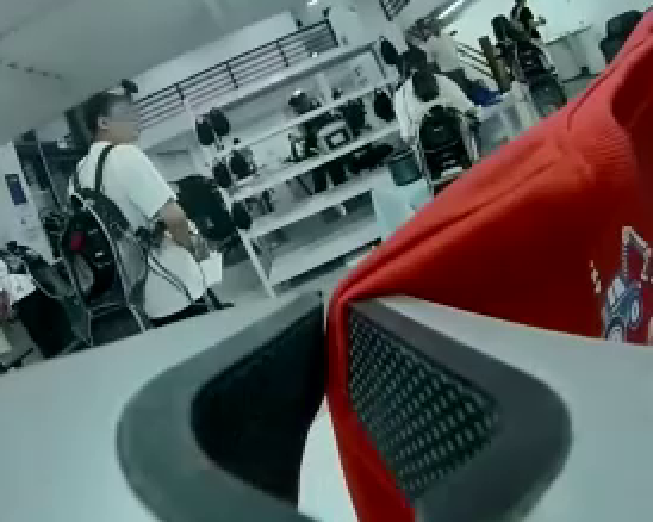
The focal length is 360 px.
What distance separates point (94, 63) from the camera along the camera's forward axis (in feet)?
9.786

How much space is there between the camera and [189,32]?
10.385ft

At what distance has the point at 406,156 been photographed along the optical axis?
2.518 m

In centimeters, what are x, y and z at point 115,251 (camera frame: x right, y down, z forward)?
(-86.7, 0.8, 141.9)

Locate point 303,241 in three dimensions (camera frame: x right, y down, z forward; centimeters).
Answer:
(-24.9, -20.3, 407.3)

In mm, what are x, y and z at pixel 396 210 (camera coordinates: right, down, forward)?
(491, -334, 2509)

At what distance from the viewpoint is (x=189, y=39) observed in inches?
129.23

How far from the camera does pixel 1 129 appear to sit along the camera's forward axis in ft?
10.353

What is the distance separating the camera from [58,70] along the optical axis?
9.070 feet

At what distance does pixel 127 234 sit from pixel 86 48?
101.35 inches

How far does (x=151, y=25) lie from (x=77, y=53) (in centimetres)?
78.8

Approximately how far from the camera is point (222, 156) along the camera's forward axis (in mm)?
2993

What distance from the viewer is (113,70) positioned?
10.947ft

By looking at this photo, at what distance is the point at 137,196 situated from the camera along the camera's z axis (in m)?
1.472

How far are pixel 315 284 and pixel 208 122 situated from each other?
175.5 centimetres
